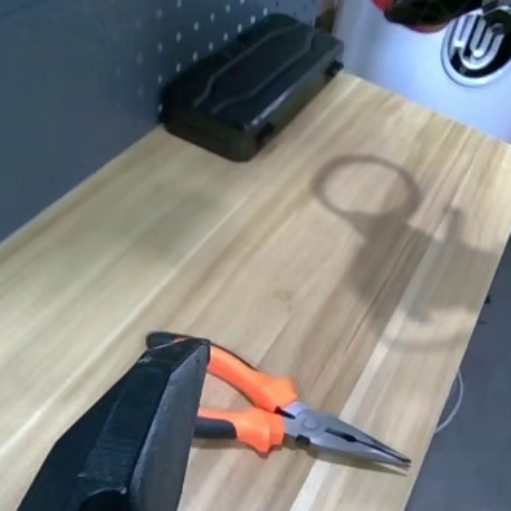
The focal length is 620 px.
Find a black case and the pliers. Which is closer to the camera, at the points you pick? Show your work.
Black case: at (228, 106), depth ≈ 46.4 cm
Pliers: at (279, 417), depth ≈ 33.3 cm
Comparison: 33.3 < 46.4
Closer: pliers
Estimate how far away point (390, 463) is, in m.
0.34
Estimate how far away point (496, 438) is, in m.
1.12
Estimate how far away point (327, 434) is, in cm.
33.4
